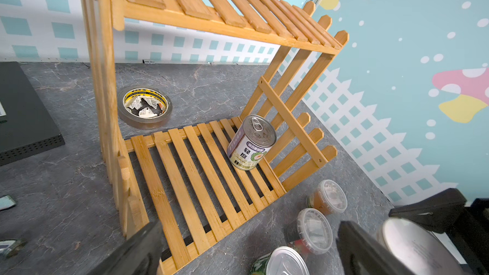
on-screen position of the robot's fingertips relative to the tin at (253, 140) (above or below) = below
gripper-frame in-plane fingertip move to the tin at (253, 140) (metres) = right by 0.011 / down by 0.079
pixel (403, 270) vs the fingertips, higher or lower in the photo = lower
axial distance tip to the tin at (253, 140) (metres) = 0.226
